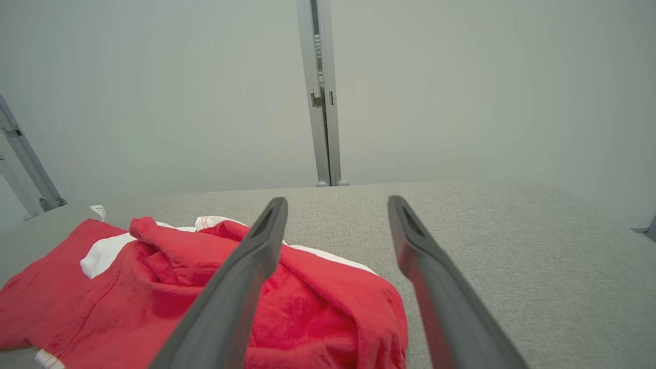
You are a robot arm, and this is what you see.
By what amount is the grey vertical post at (323, 103) deeper than pixel (583, 205), in mm? No need to be exact. Return JSON.
Answer:
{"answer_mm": 330}
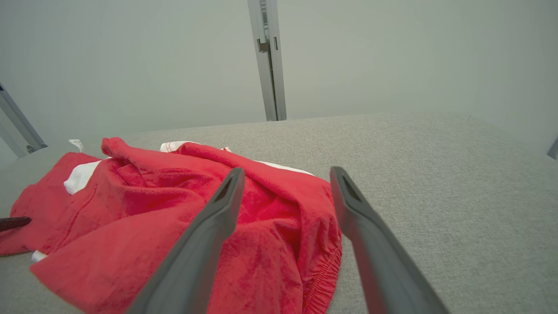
By what amount is pixel (93, 223) deeper than pixel (206, 226), in mm? No need to be exact. Return JSON.
Answer:
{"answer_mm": 138}
